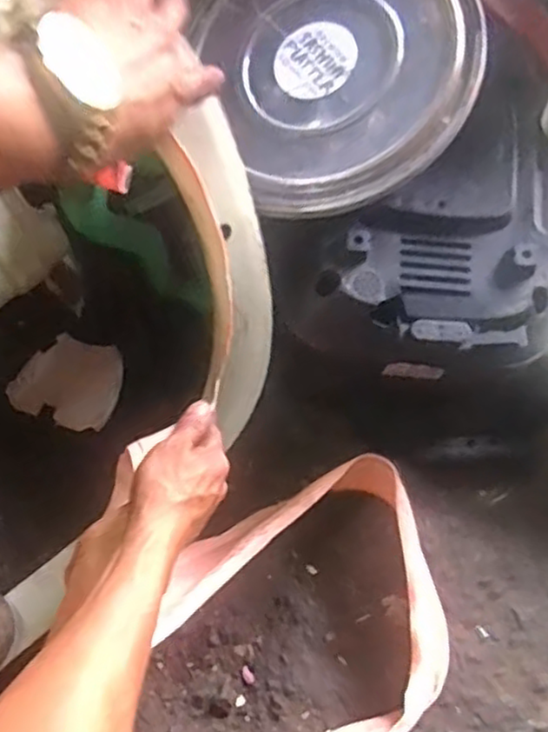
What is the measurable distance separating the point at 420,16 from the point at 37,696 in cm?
54.9

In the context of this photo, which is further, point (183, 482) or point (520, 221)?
point (520, 221)

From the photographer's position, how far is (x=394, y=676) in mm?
665

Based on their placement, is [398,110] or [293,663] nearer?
[398,110]

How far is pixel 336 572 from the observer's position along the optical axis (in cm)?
71.5

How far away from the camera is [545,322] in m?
0.635

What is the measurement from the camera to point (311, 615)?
0.690 m

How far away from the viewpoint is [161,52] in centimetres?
38.7

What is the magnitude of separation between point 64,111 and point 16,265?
0.350 metres

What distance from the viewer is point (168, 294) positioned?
0.710 m

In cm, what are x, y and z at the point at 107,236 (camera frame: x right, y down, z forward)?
(-16.0, -12.0, 65.9)

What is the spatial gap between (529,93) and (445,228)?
164 mm

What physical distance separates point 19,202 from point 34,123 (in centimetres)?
34.2

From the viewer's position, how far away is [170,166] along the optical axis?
1.583ft

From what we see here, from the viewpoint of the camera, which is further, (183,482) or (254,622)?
(254,622)

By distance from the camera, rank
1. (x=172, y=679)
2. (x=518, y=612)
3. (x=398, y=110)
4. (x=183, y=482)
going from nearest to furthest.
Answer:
1. (x=183, y=482)
2. (x=398, y=110)
3. (x=172, y=679)
4. (x=518, y=612)

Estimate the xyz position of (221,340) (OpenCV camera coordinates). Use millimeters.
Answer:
(-45, -19, 567)

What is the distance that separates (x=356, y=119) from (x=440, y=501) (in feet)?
1.286

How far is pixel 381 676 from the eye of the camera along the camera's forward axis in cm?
66.6

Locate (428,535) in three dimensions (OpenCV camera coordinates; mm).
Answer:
(159, 178, 733)

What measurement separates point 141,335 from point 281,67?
282 mm

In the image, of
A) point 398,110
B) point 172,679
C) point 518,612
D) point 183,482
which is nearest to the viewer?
point 183,482

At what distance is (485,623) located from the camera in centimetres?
71.2
